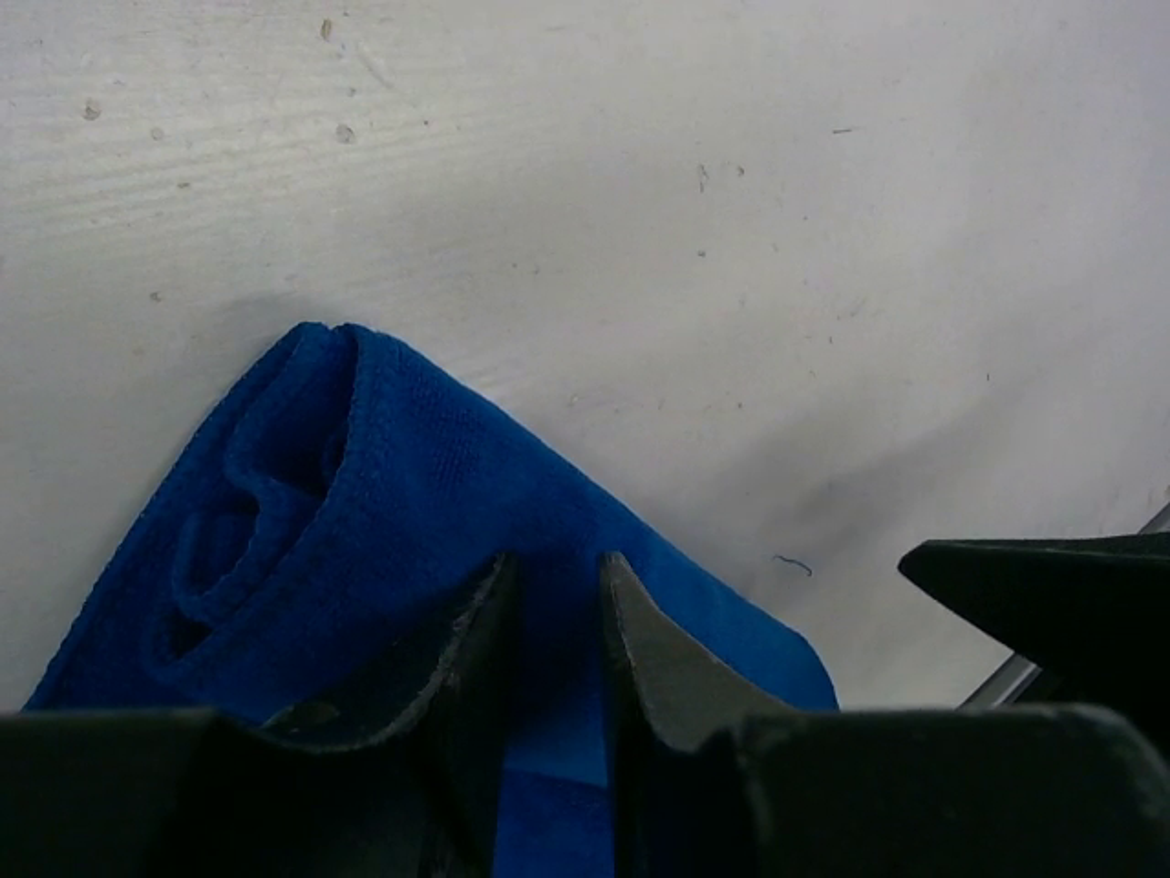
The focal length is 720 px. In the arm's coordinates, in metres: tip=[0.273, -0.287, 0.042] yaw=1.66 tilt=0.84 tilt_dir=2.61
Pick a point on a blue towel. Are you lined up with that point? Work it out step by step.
Blue towel: pixel (351, 483)
Going straight down, the gripper lands at: (557, 562)
Offset right in the picture ≈ -0.042 m
Offset up in the picture ≈ 0.024 m
Picture right, in the arm's axes = (cos(yaw), sin(yaw)) = (cos(1.66), sin(1.66)) = (-0.089, 0.996)
Picture up, in the arm's axes = (-sin(yaw), cos(yaw)) = (-0.996, -0.089)
Move = offset right × picture right + offset up × picture up = -0.042 × (-0.089, 0.996) + 0.024 × (-0.996, -0.089) = (-0.020, -0.044) m
New position = tip + move = (0.273, -0.287) + (-0.020, -0.044) = (0.253, -0.331) m
Length of the move = √((-0.020)² + (-0.044)²) = 0.048 m
Lined up (within 0.02 m)? 0.048 ≥ 0.02, so no
